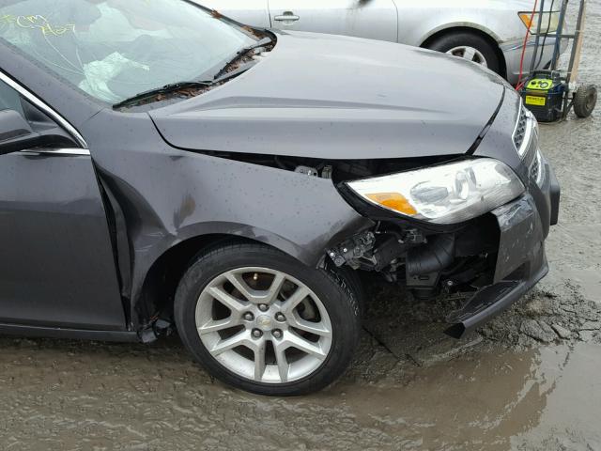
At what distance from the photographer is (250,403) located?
8.42 feet

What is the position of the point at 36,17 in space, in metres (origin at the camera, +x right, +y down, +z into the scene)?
(-1.11, -0.87, 2.66)

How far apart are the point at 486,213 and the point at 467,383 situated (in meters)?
0.74

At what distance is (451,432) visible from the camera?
2.37 meters

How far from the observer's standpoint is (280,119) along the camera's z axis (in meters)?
2.33

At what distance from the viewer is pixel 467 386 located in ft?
8.46

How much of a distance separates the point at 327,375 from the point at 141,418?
757 mm

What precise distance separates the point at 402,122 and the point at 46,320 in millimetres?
1641

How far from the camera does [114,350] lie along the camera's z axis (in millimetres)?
2893

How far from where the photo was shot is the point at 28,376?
2758mm

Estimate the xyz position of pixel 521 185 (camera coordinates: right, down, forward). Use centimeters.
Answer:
(84, -15, 240)

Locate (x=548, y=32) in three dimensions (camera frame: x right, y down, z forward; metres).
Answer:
(2.18, -1.69, 5.56)

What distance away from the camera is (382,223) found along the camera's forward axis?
236cm

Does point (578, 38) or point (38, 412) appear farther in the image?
point (578, 38)

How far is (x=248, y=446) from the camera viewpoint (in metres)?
2.37

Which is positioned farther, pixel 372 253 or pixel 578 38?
pixel 578 38

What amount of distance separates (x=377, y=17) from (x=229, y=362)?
3.94m

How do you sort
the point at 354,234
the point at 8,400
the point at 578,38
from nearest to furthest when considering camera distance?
1. the point at 354,234
2. the point at 8,400
3. the point at 578,38

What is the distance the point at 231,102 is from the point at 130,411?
130 cm

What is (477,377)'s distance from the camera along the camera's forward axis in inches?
103

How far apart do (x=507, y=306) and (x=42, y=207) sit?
5.90 feet

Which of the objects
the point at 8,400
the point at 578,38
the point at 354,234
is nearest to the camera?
the point at 354,234
